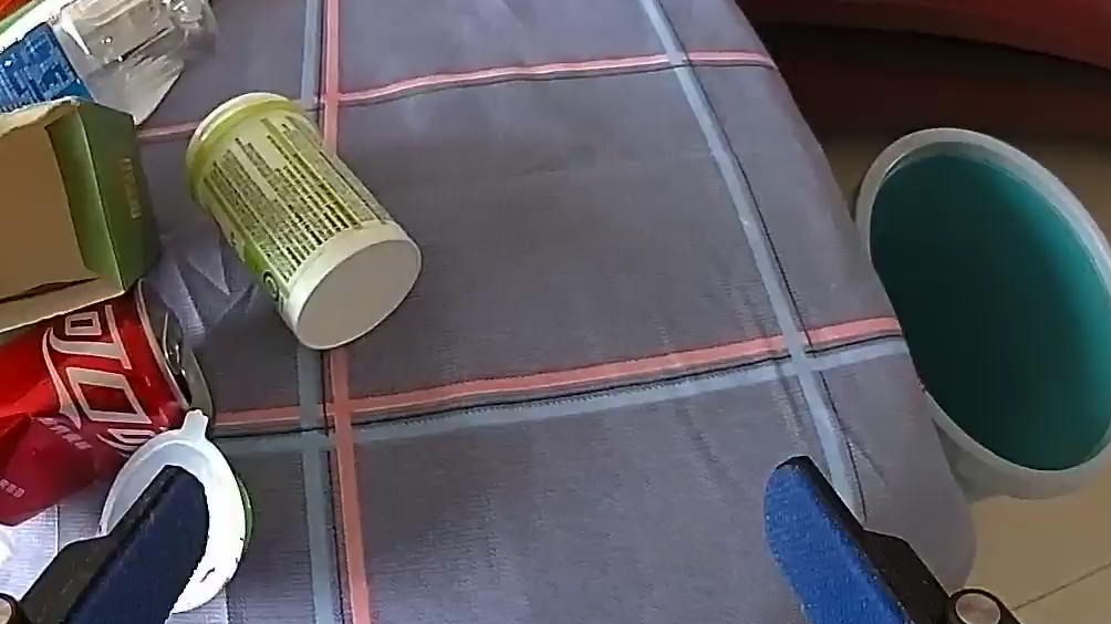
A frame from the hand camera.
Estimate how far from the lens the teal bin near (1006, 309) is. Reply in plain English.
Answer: The distance between the camera and the teal bin near (1006, 309) comes out to 15.5 in.
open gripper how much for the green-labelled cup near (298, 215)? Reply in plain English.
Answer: The green-labelled cup near (298, 215) measures 1.9 in across.
